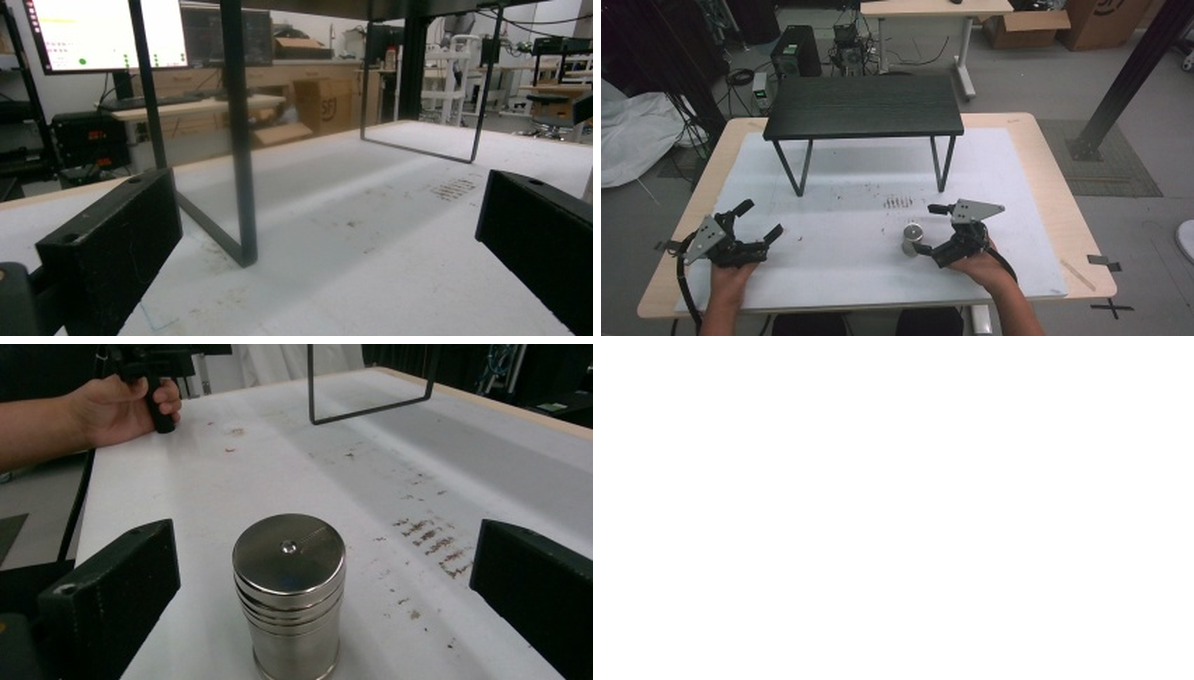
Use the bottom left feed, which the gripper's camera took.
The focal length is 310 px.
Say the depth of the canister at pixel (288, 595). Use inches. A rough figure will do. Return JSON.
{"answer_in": 4}
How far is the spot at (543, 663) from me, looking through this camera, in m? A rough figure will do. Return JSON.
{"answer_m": 0.15}
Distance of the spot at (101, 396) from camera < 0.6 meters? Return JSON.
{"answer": true}
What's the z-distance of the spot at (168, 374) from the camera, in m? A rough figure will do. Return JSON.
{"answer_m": 0.30}
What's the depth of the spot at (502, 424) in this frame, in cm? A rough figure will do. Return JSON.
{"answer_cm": 38}
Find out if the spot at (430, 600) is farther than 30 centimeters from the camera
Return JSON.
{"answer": false}
